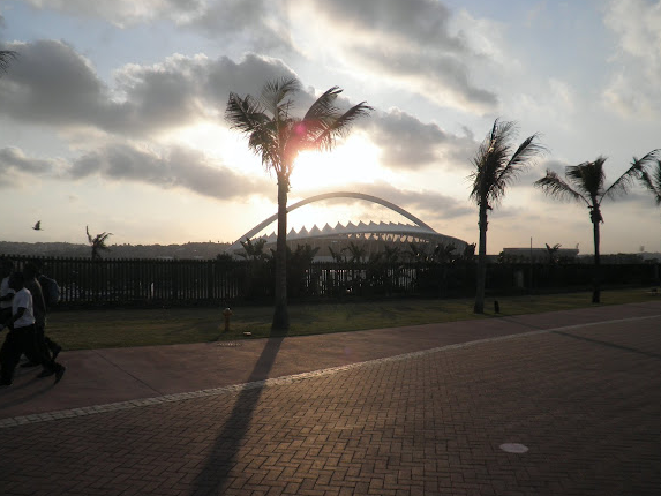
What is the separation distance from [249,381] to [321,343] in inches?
147

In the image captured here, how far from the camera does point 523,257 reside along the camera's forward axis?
43.7 meters

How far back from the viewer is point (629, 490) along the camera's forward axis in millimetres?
4033

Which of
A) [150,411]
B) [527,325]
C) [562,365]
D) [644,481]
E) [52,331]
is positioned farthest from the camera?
[527,325]

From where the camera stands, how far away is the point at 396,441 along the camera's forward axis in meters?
5.16

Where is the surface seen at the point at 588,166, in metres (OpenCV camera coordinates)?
(12.47, -3.92, 24.49)

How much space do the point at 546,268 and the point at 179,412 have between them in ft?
115

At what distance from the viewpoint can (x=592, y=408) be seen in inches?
251

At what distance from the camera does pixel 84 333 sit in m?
11.9

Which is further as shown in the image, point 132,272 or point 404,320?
point 132,272

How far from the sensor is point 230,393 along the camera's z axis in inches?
275

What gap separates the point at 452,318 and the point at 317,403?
35.5ft

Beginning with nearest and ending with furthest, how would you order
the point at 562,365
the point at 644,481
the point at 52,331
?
the point at 644,481 < the point at 562,365 < the point at 52,331

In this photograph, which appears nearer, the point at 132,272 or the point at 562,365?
the point at 562,365

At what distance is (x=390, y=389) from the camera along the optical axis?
7.32 m

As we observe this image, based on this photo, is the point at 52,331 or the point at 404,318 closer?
the point at 52,331

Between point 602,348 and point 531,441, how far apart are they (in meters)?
6.90

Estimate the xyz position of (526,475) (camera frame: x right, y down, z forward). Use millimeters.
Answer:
(1669, 1940, 4301)

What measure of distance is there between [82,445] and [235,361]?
4.31 meters

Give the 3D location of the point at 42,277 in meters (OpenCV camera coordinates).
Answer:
(-4.77, 0.49, 8.41)

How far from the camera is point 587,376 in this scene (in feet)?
27.0

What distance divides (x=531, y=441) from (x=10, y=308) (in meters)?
7.43

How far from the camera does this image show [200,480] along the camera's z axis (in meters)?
4.17
